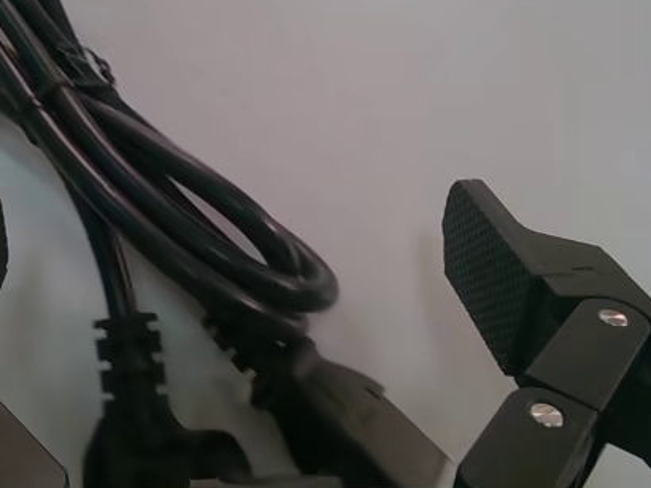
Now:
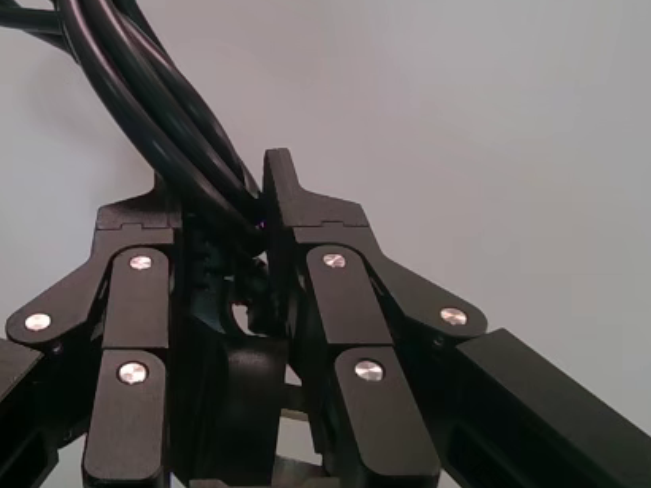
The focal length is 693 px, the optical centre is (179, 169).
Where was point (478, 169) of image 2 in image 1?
out of view
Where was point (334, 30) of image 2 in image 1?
out of view
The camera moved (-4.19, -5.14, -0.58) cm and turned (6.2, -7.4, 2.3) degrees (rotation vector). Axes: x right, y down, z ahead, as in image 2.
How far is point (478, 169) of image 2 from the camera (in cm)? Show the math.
Match in image 1: out of view, so can't triangulate
Estimated depth ~ 24.5 cm
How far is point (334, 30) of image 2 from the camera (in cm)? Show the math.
Match in image 1: out of view, so can't triangulate
Estimated depth ~ 30.2 cm
